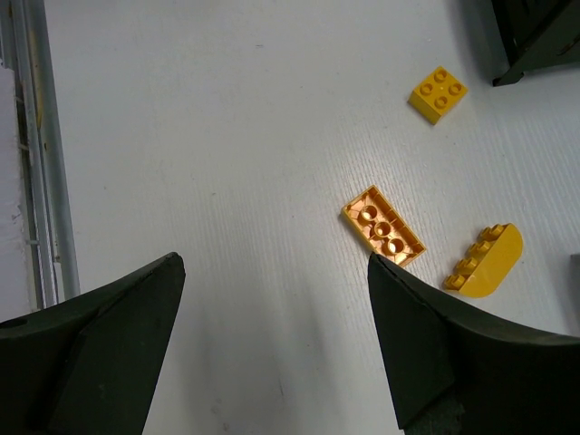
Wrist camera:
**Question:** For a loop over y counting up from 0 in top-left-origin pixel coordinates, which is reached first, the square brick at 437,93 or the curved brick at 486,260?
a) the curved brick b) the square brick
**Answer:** b) the square brick

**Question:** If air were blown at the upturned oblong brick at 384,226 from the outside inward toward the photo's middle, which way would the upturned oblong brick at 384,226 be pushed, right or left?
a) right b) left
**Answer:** b) left

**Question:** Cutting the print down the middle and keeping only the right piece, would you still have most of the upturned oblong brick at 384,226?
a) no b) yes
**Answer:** b) yes

